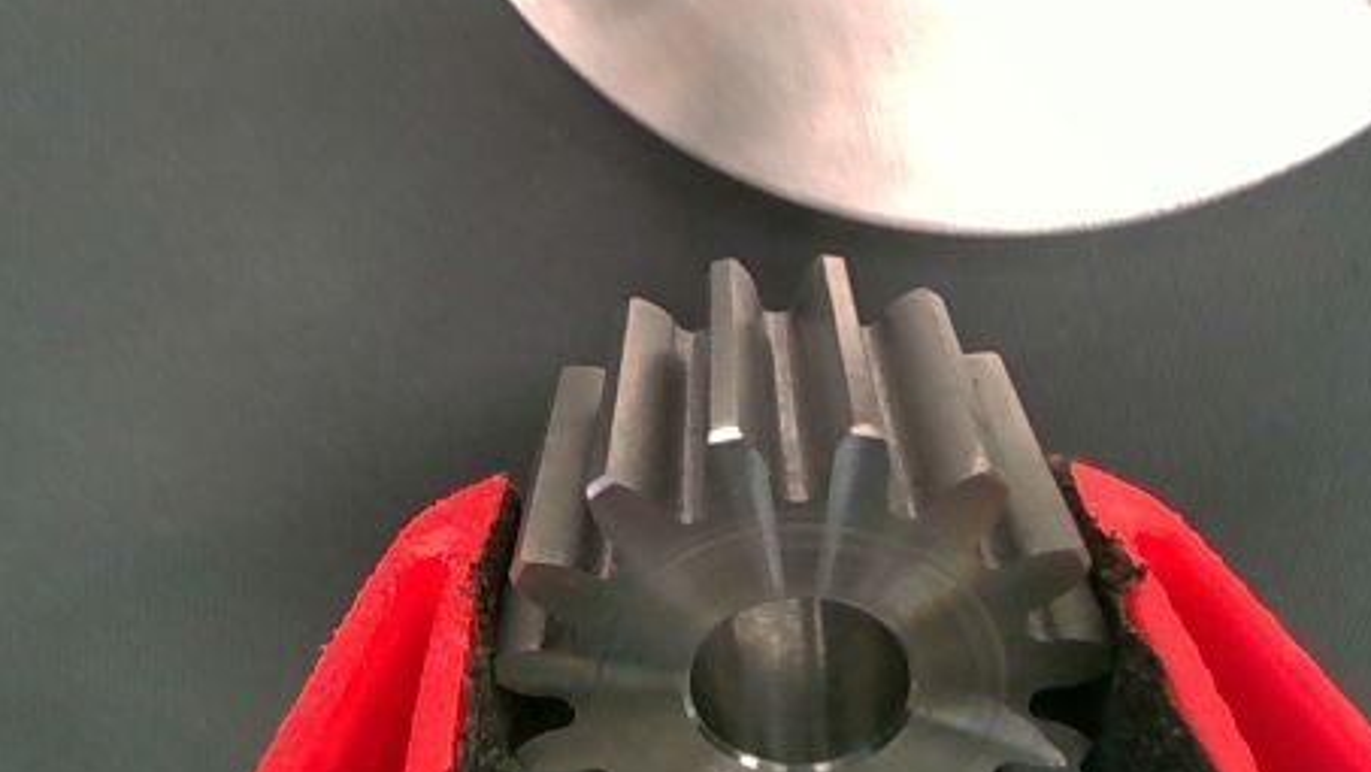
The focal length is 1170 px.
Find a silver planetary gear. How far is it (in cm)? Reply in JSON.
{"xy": [803, 558], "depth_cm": 7.6}
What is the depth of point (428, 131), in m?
0.137
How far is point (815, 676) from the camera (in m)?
0.086
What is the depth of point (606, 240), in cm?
14.0
